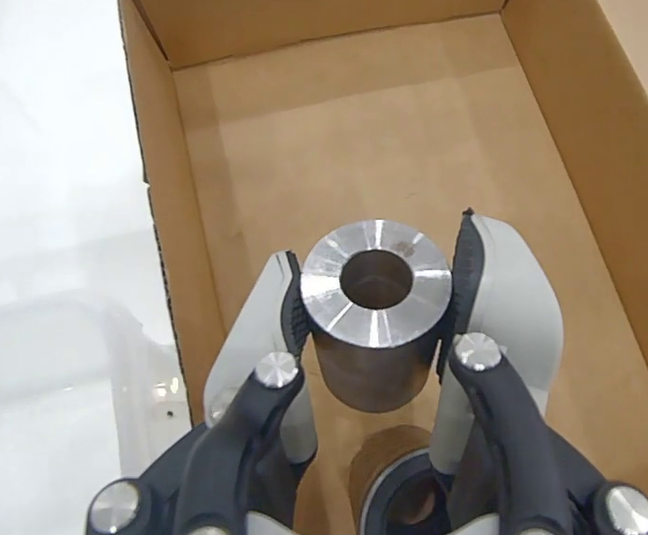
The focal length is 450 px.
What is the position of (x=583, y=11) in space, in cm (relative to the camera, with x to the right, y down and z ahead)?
(12.4, -12.5, 19.5)

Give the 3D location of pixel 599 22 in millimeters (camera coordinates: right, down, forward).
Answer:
(127, -116, 187)

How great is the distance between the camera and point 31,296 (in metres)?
0.236

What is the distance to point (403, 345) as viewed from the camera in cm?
10.3

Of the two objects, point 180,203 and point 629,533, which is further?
point 180,203

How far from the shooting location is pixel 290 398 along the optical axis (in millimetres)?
89

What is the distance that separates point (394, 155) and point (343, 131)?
0.030 m

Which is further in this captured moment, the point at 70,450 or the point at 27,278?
the point at 27,278

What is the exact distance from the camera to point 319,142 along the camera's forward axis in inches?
9.61

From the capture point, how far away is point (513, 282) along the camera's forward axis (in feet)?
0.313

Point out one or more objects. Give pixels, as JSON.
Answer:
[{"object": "metal sleeve", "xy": [370, 363]}, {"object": "black ring", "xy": [380, 517]}]

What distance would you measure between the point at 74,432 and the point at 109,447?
17mm

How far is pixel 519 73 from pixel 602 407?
0.632 ft

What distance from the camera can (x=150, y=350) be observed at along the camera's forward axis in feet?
0.737

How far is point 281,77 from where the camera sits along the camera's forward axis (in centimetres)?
25.4

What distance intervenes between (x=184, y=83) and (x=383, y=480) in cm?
22.4

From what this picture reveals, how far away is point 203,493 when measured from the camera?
0.231ft

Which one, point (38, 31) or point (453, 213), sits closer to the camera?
point (453, 213)
